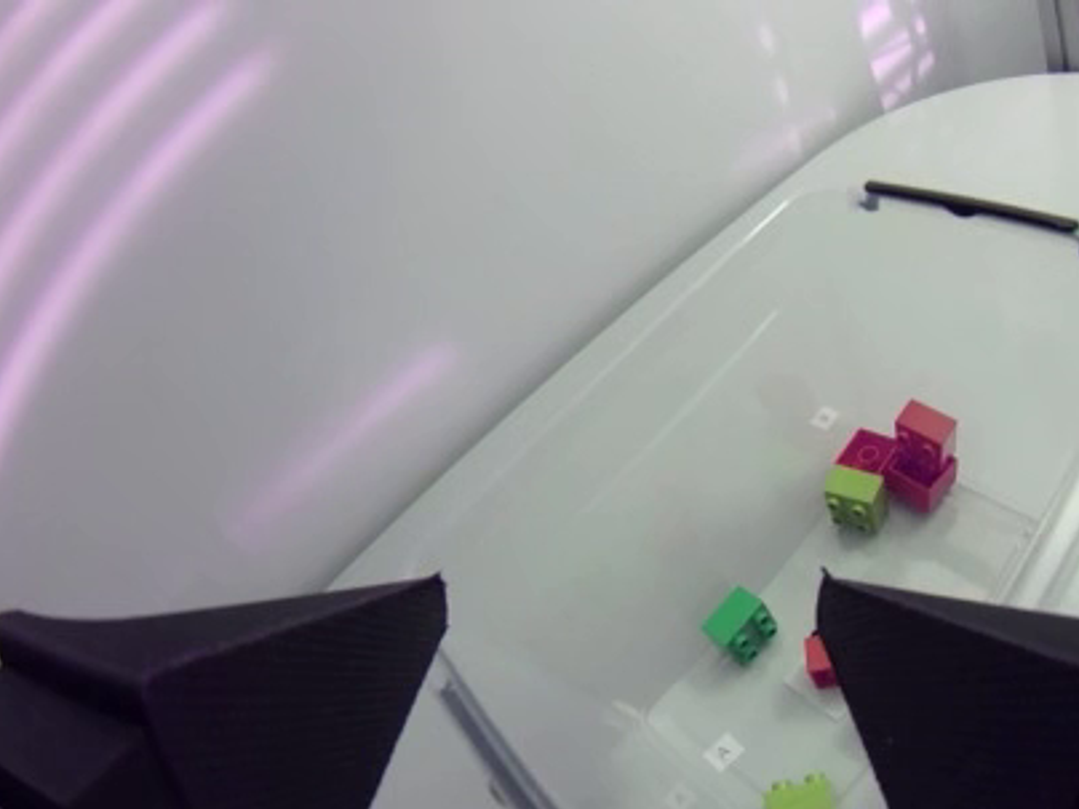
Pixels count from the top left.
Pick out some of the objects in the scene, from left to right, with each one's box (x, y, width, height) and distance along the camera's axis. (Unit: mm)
1. lime green toy brick: [702, 587, 75, 78]; 301 mm
2. red toy brick: [804, 633, 32, 56]; 272 mm
3. lime green toy brick: [825, 465, 64, 69]; 319 mm
4. red toy brick: [836, 430, 61, 45]; 349 mm
5. red toy brick: [884, 449, 75, 64]; 316 mm
6. red toy brick: [895, 400, 61, 67]; 300 mm

